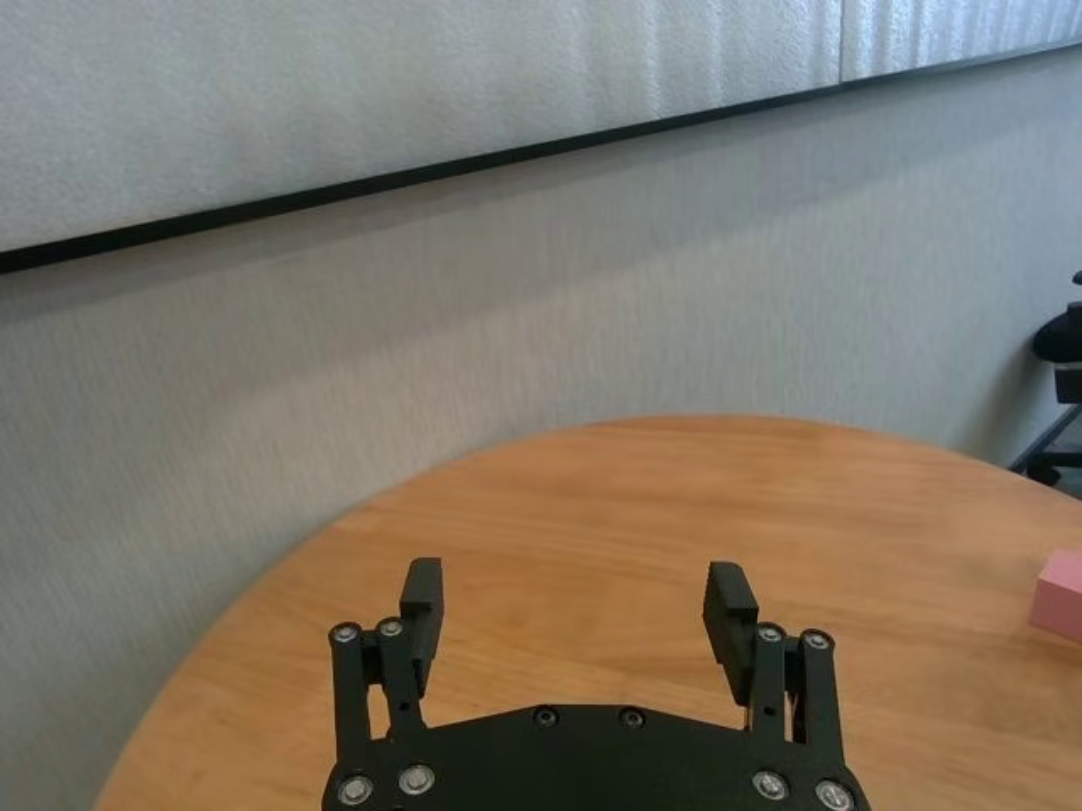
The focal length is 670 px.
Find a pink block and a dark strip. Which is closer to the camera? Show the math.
Pink block: at (1057, 598), depth ≈ 32.8 cm
Dark strip: at (190, 223), depth ≈ 39.9 cm
Compare the depths: 32.8 < 39.9
Answer: pink block
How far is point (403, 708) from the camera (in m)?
0.126
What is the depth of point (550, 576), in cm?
43.3
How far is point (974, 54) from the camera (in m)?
0.950
